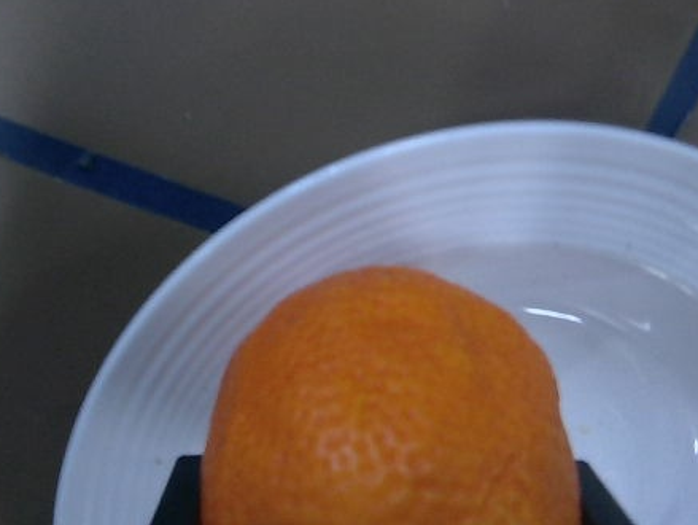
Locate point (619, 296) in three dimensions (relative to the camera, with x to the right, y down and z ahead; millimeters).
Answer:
(70, 9, 196)

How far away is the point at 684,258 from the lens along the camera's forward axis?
187 mm

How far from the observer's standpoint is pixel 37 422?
0.207 metres

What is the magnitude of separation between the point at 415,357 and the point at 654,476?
121 mm

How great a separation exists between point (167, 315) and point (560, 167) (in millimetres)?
97

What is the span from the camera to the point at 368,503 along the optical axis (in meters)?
0.116

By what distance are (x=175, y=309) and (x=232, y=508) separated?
2.37 inches

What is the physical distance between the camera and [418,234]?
0.586ft

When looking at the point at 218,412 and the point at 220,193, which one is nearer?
the point at 218,412

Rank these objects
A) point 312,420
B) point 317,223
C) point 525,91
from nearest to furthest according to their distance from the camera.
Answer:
1. point 312,420
2. point 317,223
3. point 525,91

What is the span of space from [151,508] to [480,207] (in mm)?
113

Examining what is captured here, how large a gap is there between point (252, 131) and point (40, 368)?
88 mm

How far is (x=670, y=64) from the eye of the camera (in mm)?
193

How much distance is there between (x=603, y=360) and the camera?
0.205m

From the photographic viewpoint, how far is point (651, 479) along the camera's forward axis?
216mm

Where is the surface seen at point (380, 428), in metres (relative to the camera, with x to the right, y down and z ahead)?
(0.005, 0.027, 0.121)

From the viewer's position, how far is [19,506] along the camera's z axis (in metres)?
0.215

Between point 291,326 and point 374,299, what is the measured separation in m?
0.017

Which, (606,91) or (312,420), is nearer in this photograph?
(312,420)

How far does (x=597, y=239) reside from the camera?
18.6cm

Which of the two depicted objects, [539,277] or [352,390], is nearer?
[352,390]

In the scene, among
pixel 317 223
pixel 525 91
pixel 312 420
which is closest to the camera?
pixel 312 420

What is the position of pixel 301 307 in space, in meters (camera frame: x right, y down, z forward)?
(-0.009, 0.009, 0.145)
